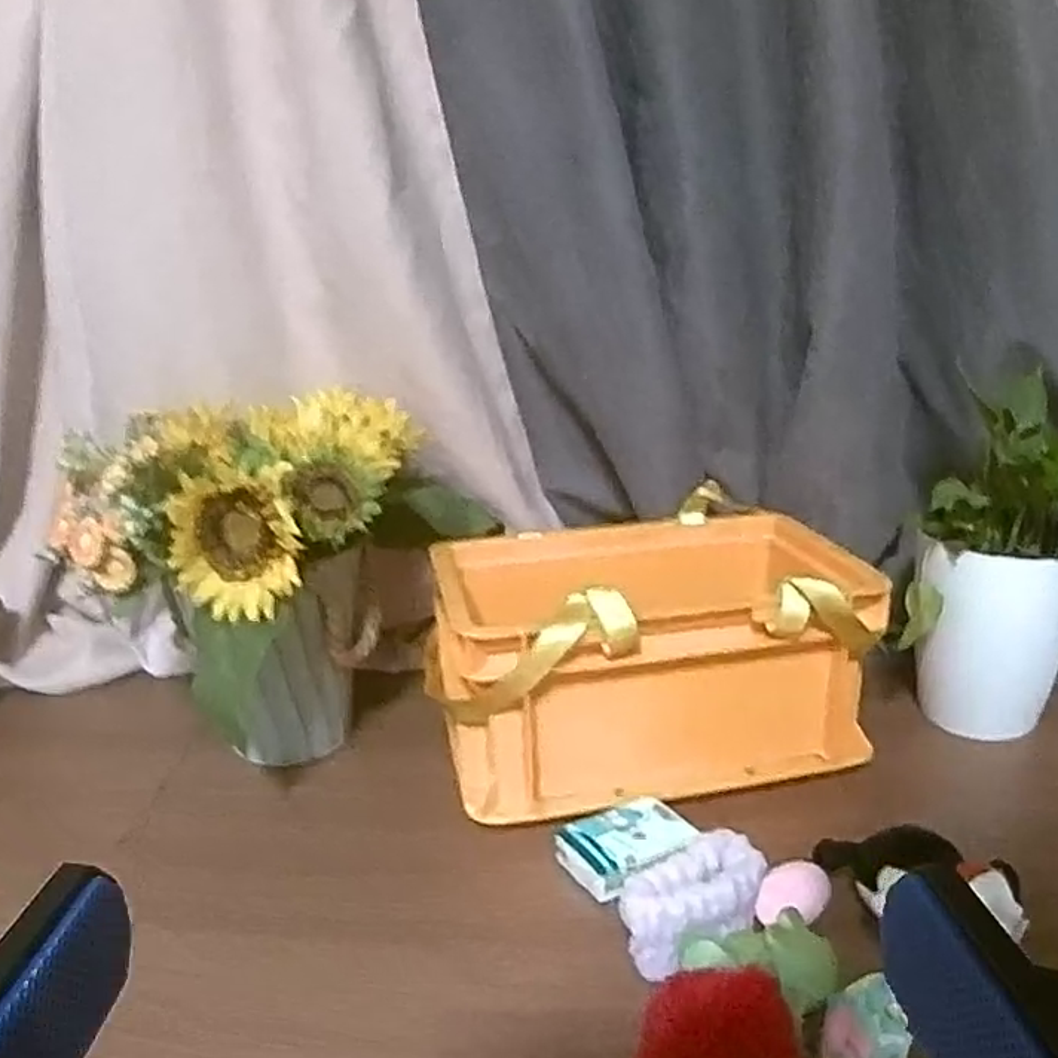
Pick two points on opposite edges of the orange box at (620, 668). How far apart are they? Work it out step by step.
True size ≈ 28.5 cm
Opposite edges: (433, 687), (869, 645)
Apparent size = √((869 − 433)² + (687 − 645)²) = 438 px
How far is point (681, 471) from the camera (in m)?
0.74
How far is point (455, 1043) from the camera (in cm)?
40.9
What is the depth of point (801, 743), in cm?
60.1
